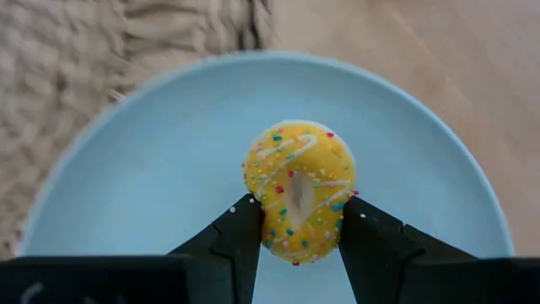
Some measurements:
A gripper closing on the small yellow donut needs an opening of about 3 cm.
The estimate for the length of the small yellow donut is 5 cm.
